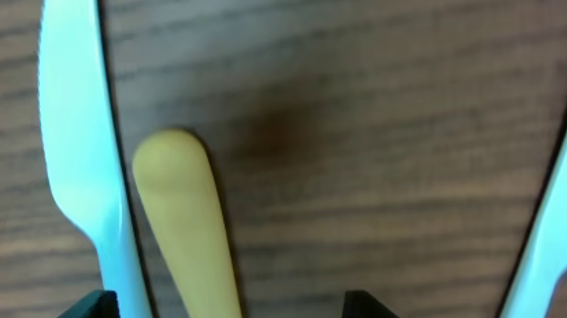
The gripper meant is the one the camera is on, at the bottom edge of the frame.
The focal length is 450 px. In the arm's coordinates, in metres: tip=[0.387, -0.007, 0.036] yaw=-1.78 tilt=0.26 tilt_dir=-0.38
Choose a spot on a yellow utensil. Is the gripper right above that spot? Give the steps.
Yellow utensil: pixel (173, 167)
Going straight down, the gripper lands at: (216, 241)
Offset right in the picture: about -0.013 m
Offset up in the picture: about 0.023 m
Picture right, in the arm's axes = (cos(yaw), sin(yaw)) = (cos(-1.78), sin(-1.78)) = (-0.208, -0.978)
Picture up, in the arm's axes = (-sin(yaw), cos(yaw)) = (0.978, -0.208)
Move = offset right * picture right + offset up * picture up = -0.013 * (-0.208, -0.978) + 0.023 * (0.978, -0.208) = (0.025, 0.008) m
Goal = tip + move = (0.387, -0.007) + (0.025, 0.008) = (0.412, 0.001) m
Length of the move = sqrt(0.025^2 + 0.008^2) = 0.026 m
Lined up (within 0.02 m)? 0.026 >= 0.02, so no
